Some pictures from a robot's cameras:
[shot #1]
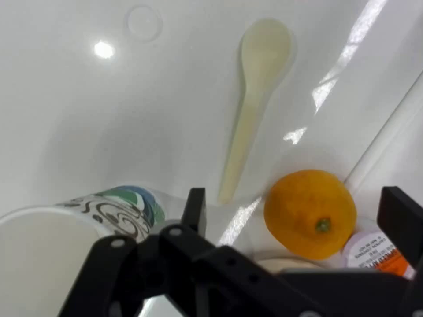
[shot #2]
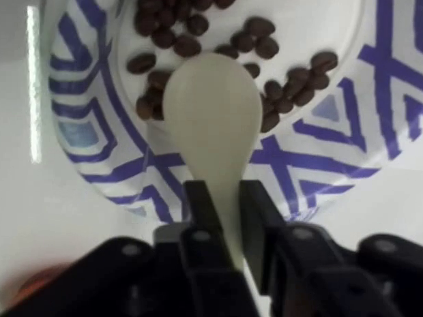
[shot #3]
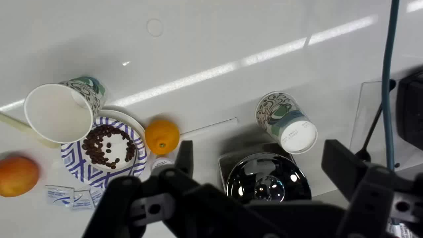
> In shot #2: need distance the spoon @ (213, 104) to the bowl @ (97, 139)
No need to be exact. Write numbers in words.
five centimetres
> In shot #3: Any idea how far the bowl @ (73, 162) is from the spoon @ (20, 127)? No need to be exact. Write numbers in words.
twelve centimetres
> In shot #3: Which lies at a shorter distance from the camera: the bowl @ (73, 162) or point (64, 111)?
point (64, 111)
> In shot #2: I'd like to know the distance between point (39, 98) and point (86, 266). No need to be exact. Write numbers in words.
eleven centimetres
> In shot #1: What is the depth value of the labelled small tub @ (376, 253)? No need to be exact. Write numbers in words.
twenty-five centimetres
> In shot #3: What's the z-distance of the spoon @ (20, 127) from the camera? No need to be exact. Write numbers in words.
forty-six centimetres
